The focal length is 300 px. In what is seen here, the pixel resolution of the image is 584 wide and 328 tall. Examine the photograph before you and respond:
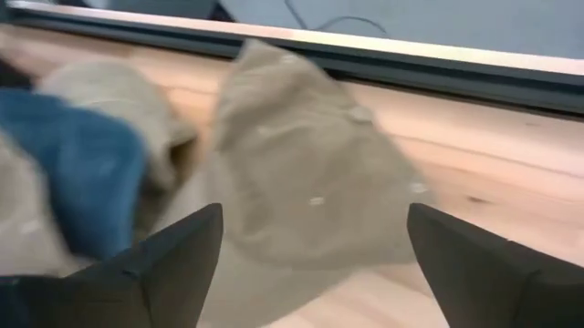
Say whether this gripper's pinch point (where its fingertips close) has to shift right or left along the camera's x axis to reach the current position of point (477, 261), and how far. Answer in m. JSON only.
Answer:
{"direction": "right", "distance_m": 0.037}

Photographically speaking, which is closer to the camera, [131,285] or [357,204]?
[131,285]

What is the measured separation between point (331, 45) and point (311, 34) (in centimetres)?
2.6

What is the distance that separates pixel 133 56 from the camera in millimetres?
346

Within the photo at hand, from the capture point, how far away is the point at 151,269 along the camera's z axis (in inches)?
2.38

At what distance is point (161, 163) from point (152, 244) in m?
0.20

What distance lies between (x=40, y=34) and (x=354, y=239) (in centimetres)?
51.4

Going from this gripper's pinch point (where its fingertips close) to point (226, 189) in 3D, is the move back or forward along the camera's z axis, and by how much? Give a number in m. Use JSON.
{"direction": "forward", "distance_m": 0.100}

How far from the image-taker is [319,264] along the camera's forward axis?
0.738ft

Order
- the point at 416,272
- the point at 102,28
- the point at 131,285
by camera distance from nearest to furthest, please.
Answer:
the point at 131,285, the point at 416,272, the point at 102,28

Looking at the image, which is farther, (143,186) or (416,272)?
(143,186)

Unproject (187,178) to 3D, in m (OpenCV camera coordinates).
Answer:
(-0.096, 0.012, 0.281)

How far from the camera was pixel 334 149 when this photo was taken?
0.23 metres

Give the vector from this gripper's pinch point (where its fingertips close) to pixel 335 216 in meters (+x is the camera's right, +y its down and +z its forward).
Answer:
(0.025, 0.020, 0.119)

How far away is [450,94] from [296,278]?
182mm

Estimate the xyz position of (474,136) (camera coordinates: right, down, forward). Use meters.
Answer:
(0.131, -0.021, 0.207)

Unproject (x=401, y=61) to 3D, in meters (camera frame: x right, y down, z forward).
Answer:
(0.087, -0.081, 0.227)

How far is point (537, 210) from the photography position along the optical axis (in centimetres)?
18.5

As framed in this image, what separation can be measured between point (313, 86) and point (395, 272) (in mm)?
155

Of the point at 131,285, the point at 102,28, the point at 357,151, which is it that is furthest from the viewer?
the point at 102,28

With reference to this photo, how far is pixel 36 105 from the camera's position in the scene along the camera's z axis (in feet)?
0.92

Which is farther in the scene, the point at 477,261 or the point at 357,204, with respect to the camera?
the point at 357,204

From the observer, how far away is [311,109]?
24.3 centimetres

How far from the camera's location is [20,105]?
0.895ft

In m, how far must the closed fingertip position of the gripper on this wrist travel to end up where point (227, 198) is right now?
0.11

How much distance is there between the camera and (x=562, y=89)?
18.7 centimetres

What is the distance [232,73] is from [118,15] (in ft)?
0.81
